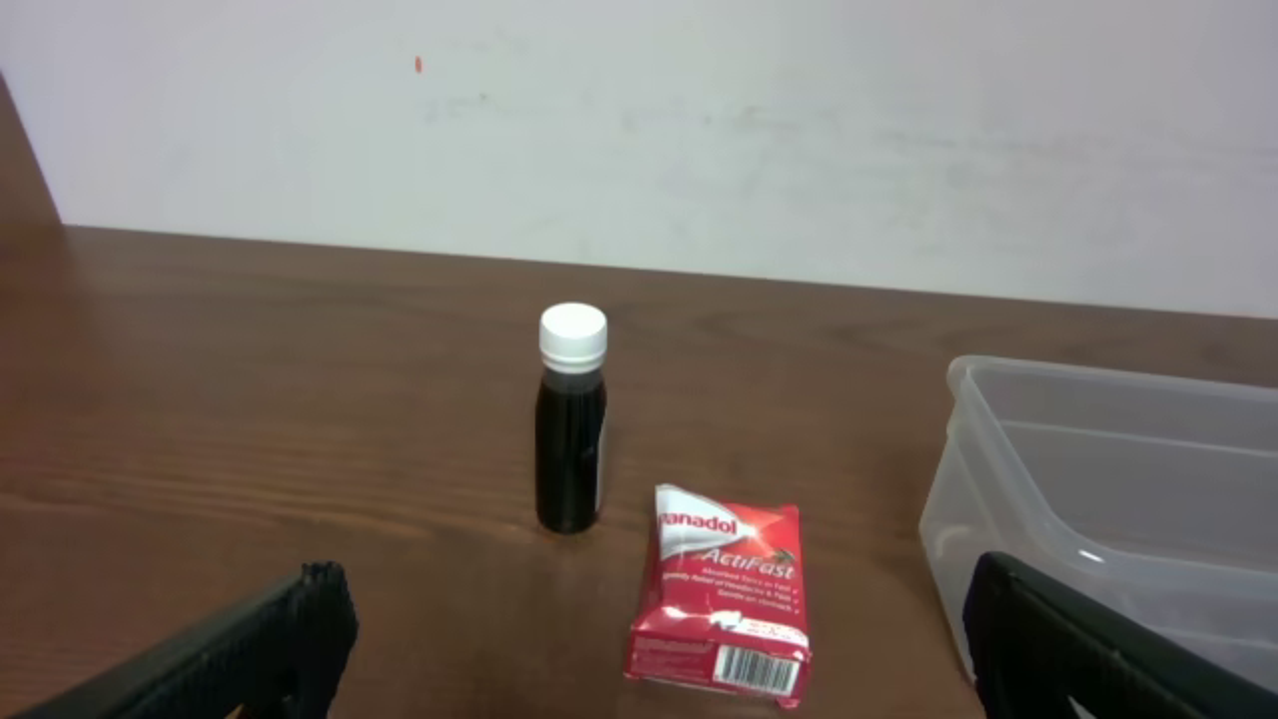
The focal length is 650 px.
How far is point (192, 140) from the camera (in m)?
0.55
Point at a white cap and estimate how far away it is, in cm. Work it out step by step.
Position in the image: (574, 322)
Opposite edges: (573, 304), (573, 372)
Apparent size = 372 − 304 = 68 px
Physical size ≈ 3.0 cm
Depth = focal length × physical size ÷ apparent size = 650 × 3.0 ÷ 68 = 28.7 cm
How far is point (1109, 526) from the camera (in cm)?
34.3
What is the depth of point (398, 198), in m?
0.57
